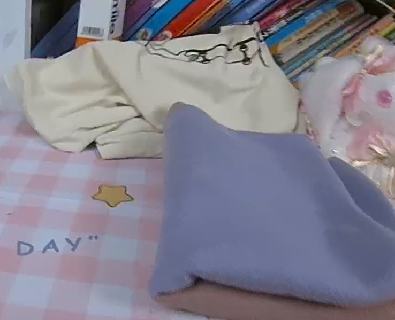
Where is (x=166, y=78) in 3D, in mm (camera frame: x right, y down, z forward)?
(-33, -93, 445)

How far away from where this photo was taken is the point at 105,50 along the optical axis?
431 mm

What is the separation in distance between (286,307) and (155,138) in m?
0.241

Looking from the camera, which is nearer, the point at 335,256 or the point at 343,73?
the point at 335,256

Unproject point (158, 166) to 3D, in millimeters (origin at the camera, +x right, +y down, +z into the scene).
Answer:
(-39, 6, 398)

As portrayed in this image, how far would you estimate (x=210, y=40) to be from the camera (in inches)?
19.17

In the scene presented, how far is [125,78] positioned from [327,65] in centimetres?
23.1

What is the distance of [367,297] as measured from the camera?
8.47 inches

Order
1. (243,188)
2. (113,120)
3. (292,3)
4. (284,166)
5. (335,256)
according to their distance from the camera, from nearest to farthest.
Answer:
(335,256) < (243,188) < (284,166) < (113,120) < (292,3)

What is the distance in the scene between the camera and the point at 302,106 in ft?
1.516

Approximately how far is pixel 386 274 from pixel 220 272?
10.6 centimetres

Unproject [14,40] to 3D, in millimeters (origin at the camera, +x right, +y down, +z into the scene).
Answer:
(-213, -151, 430)

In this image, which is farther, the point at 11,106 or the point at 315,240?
the point at 11,106

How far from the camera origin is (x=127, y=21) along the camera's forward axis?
0.505 m

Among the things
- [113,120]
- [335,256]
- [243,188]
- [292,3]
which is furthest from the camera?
[292,3]

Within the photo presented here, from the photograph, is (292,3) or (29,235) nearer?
(29,235)

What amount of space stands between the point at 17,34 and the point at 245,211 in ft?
1.142

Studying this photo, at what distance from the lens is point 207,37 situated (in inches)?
19.12

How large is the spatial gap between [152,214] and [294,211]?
0.375 ft

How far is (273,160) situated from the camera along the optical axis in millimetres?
352

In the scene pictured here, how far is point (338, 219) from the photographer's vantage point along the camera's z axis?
0.904ft

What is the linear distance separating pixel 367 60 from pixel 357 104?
55 mm

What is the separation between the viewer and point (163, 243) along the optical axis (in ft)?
0.760
